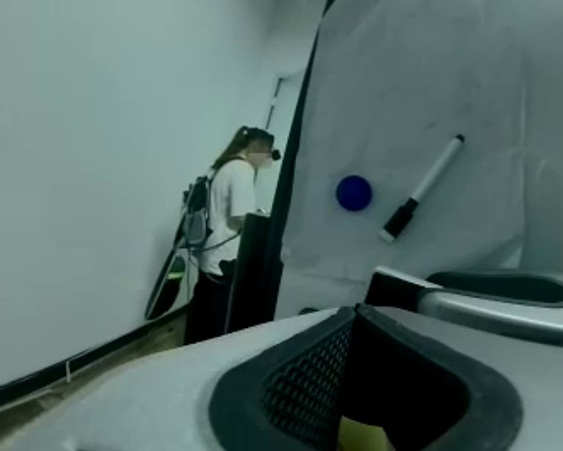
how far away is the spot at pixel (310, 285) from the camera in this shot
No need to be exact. 22 centimetres.
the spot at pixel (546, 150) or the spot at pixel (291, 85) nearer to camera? The spot at pixel (546, 150).
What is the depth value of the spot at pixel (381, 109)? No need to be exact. 20 centimetres.
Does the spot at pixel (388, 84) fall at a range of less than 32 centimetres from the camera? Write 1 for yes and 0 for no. 1
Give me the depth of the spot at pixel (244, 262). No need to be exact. 23 centimetres.
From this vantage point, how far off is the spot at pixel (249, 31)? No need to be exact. 197 centimetres.
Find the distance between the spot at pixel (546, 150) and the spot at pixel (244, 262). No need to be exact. 30 centimetres.
